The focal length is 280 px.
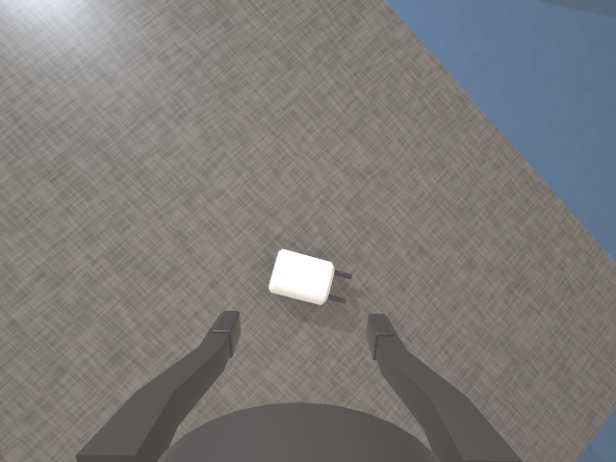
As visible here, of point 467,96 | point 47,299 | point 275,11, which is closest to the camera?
point 47,299

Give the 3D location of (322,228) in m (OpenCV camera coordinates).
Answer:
(0.012, -0.002, 0.227)

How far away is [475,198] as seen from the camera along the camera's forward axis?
24.7 centimetres

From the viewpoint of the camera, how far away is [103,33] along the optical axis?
21.1 centimetres

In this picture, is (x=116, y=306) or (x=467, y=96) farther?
(x=467, y=96)

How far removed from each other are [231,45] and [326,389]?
28.1cm

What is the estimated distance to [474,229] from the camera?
0.806ft

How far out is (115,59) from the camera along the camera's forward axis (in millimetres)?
211

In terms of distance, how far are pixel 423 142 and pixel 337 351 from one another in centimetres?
18.9

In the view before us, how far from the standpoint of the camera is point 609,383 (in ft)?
0.843

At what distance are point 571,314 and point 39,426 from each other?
1.407 ft

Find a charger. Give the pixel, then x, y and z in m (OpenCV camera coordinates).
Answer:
(304, 277), at (-0.002, 0.033, 0.200)

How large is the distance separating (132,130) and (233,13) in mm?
122

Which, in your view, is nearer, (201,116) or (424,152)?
(201,116)

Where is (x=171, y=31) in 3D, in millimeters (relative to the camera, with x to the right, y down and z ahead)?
(-105, -154, 218)

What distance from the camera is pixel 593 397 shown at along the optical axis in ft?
0.833

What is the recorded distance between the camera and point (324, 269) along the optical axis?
203 mm

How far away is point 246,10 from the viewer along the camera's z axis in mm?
227
